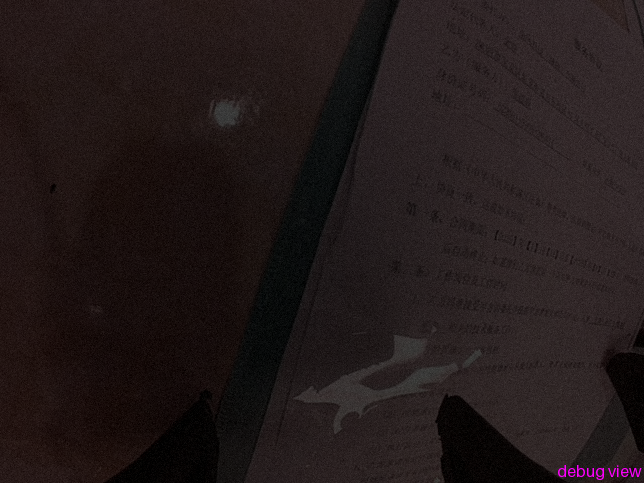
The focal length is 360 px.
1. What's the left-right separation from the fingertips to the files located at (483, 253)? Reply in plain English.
Roughly 5.6 centimeters right for the files located at (483, 253).
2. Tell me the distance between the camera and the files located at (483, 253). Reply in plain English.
It's about 11.7 centimeters away.
